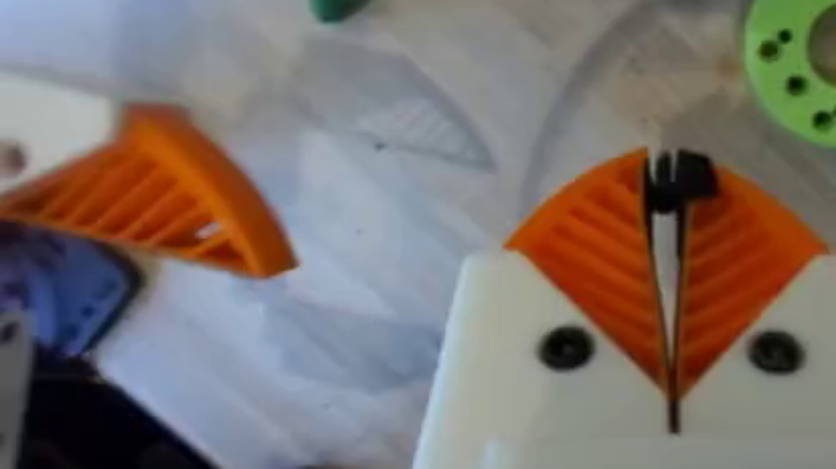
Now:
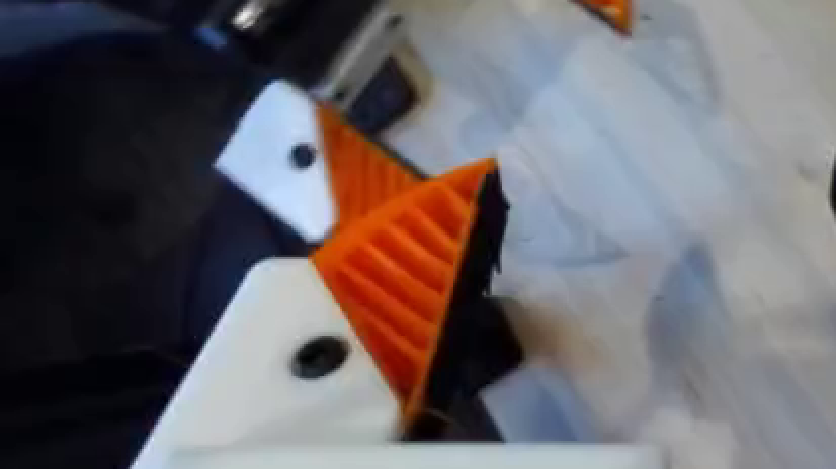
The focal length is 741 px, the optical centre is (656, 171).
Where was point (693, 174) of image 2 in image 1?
hidden
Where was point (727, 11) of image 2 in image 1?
[472, 127]
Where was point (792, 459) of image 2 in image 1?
out of view
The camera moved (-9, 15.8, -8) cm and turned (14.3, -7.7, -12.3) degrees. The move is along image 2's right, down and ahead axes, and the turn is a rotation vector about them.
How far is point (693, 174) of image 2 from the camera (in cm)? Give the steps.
In image 1: hidden, so can't triangulate
Depth ~ 44.7 cm
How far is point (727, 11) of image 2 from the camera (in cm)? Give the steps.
In image 1: (472, 127)
Lens distortion: small
Corrected for the turn = (472, 127) rotated by (-14.3, 7.7, 12.3) degrees = (567, 284)
Disparity in y = 284 - 11 = 273 px
Pixels from centre = 284 - 171 = 113 px
Depth = (focal length * move down - pixels from centre * move ahead) / disparity = (741 * 15.8 - 113 * (-8)) / 273 = (11707.8 - (-904)) / 273 = 12611.8 / 273 = 46.2 cm
